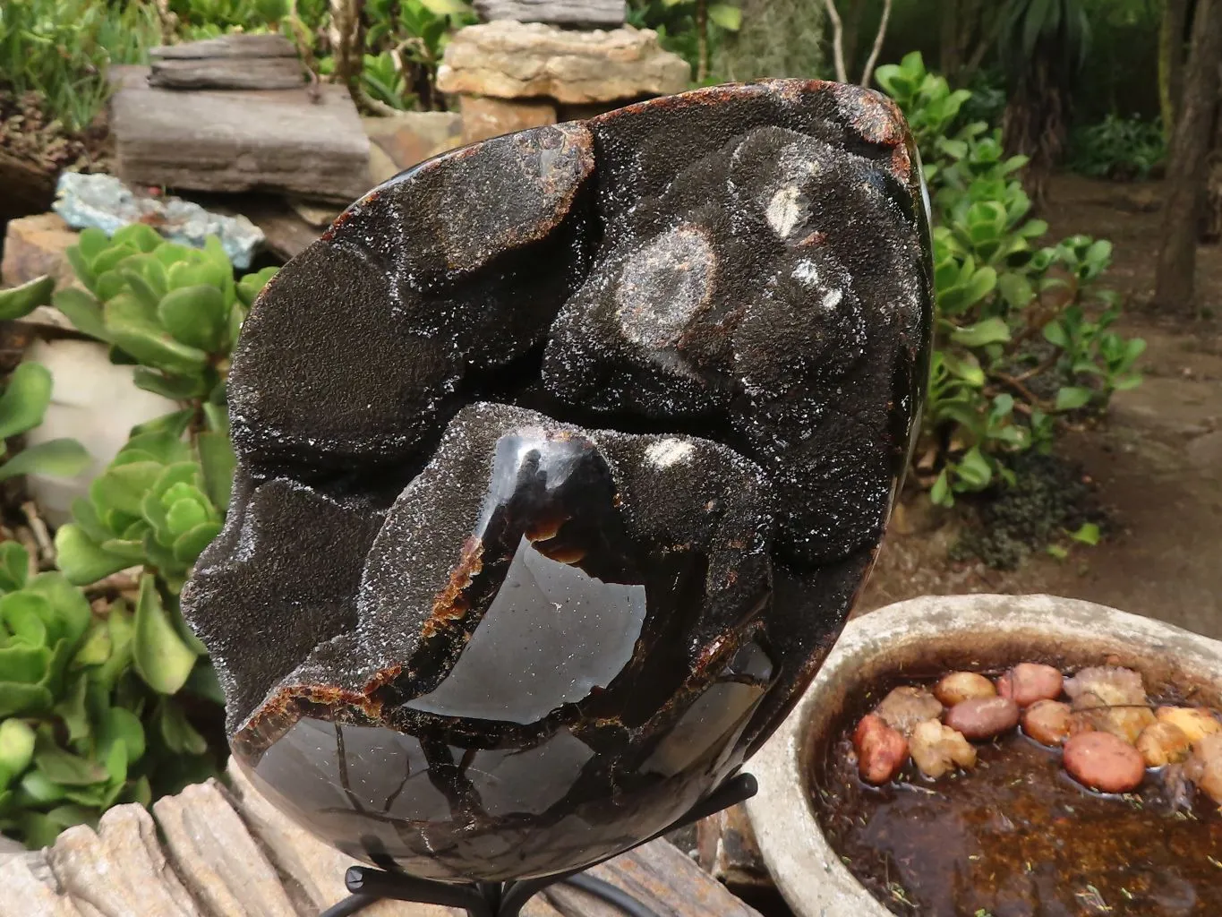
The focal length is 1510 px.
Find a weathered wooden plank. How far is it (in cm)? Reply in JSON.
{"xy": [237, 140], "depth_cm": 120.8}
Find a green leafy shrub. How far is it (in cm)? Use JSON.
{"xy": [1002, 304], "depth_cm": 124.9}
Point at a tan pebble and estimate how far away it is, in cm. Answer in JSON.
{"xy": [1104, 762], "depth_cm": 85.3}
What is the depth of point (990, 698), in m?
0.886
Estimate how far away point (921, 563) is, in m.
1.266
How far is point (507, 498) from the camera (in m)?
0.549
